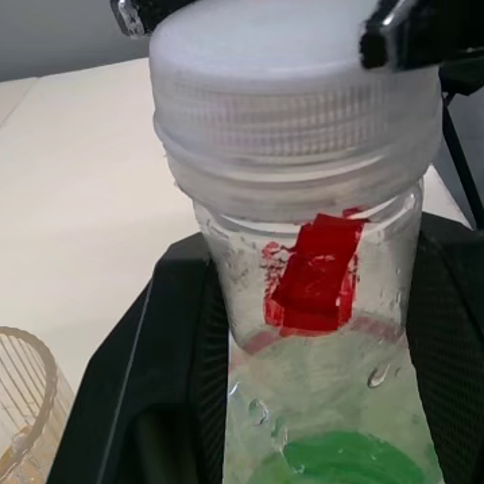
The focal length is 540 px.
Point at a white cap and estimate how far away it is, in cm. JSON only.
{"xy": [277, 127], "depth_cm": 5.8}
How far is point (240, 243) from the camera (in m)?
0.070
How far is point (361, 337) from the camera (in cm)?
7.9
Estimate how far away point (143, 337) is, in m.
0.065
